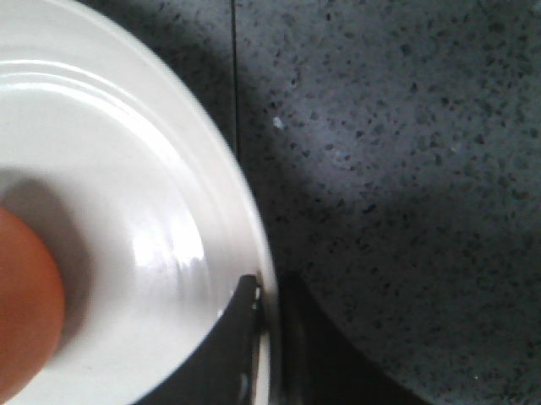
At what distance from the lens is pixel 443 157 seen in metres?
0.13

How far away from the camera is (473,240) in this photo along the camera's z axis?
12.7 cm

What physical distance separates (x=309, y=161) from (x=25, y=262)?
3.66 inches

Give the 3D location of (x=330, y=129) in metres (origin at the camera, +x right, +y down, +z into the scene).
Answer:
(0.020, -0.020, 0.132)

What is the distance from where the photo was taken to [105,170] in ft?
0.46

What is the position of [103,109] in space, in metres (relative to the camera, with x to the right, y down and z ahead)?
(-0.054, -0.027, 0.136)

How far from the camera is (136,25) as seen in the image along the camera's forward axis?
0.14 metres

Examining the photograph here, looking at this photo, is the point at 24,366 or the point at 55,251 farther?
the point at 55,251

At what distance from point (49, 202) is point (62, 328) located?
0.04m

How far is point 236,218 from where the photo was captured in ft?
0.41

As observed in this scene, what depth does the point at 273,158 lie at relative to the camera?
137 mm

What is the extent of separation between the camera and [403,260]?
131 mm

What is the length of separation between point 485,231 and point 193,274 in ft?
0.30

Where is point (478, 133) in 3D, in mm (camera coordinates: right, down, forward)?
(62, -18, 124)

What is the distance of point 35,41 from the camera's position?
13.2cm

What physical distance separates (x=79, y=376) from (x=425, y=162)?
0.14 metres

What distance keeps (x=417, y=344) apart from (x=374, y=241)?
0.04 meters

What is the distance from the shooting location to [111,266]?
143mm

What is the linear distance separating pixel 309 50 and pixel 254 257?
0.07 meters
